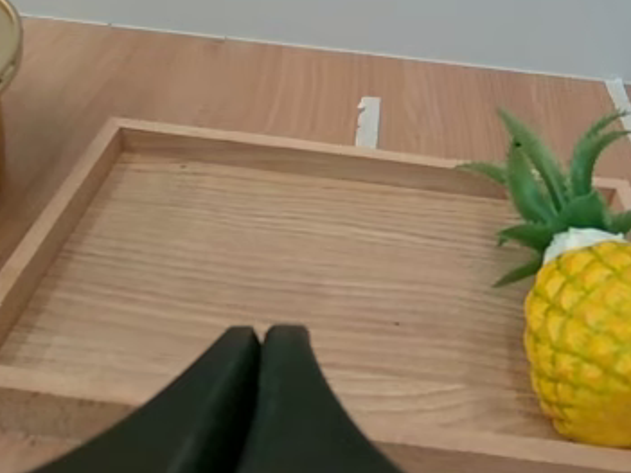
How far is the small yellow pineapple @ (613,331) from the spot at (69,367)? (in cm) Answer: About 18.4 cm.
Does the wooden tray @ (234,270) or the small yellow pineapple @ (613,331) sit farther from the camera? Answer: The wooden tray.
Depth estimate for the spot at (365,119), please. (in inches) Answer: Roughly 16.0 in from the viewpoint.
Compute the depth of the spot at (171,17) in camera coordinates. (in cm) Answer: About 47.2 cm from the camera.
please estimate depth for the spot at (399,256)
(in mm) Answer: 308 mm.
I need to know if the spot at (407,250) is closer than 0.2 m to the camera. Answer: No.
